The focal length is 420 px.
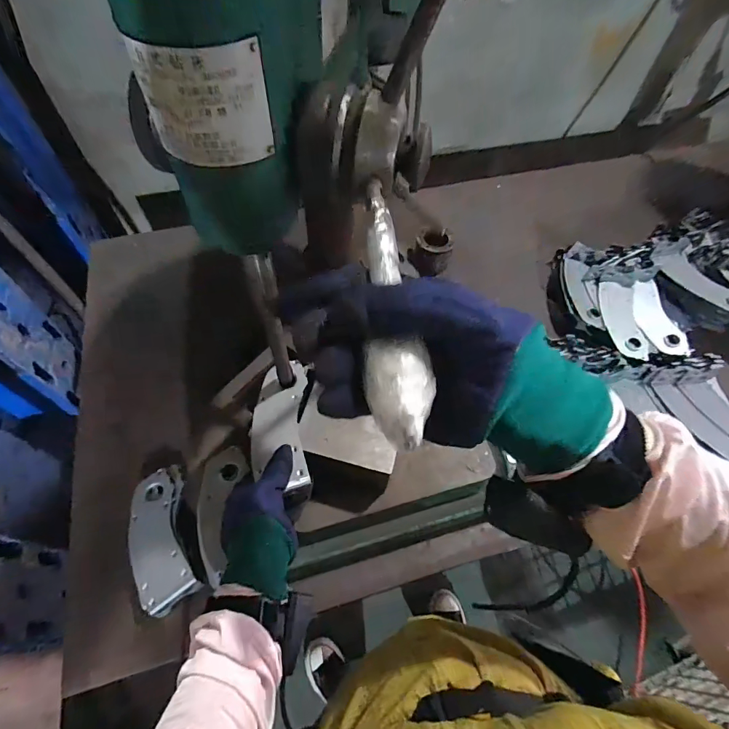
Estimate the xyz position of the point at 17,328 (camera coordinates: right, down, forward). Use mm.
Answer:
(-626, -65, 752)

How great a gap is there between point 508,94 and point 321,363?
4.502 feet

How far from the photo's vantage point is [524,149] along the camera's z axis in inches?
60.57

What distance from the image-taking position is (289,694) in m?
1.028

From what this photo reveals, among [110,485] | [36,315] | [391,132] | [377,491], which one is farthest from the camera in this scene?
[36,315]

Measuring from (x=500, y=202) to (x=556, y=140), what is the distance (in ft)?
3.367

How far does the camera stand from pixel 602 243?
961mm

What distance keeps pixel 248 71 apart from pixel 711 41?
1.832 meters

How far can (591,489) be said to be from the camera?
9.57 inches

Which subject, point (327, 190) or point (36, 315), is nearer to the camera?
point (327, 190)

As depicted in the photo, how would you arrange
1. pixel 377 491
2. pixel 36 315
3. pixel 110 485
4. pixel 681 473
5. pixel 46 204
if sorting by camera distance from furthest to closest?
1. pixel 46 204
2. pixel 36 315
3. pixel 110 485
4. pixel 377 491
5. pixel 681 473

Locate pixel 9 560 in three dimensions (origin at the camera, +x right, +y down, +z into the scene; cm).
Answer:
(-54.5, 30.1, 64.0)

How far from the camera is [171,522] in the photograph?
0.566 m

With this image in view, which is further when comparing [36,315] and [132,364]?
[36,315]

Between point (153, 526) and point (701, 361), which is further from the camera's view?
point (701, 361)

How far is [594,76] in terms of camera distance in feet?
4.452

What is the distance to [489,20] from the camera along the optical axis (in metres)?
1.036

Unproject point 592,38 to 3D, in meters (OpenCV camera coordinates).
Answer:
(0.699, -1.000, 1.276)

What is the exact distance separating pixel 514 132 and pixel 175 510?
1.504 m

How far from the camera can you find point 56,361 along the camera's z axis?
2.825ft

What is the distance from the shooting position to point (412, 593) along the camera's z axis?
46.33 inches

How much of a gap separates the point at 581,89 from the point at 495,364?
1629mm

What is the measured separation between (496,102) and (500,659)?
1362 millimetres
